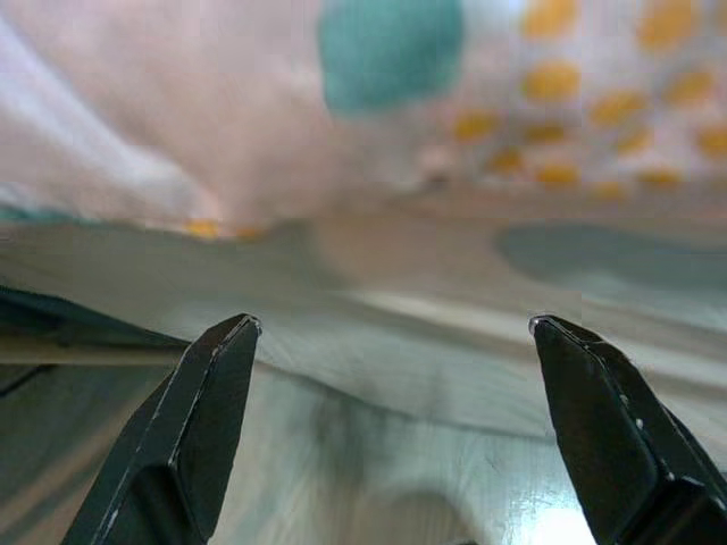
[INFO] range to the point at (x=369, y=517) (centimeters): 48.2
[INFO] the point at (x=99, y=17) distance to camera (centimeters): 9.3
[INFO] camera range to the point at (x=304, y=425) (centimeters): 55.5
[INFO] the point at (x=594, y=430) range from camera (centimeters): 8.4
